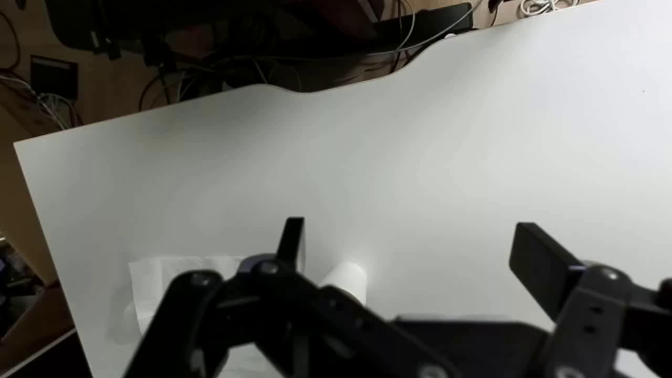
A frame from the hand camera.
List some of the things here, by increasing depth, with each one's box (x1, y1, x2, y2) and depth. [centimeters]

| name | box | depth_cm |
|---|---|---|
| white cylindrical object | [320, 262, 367, 304] | 53.1 |
| white paper sheet | [129, 256, 280, 378] | 65.3 |
| cardboard box | [0, 86, 74, 372] | 121.7 |
| white cable | [0, 76, 76, 130] | 146.7 |

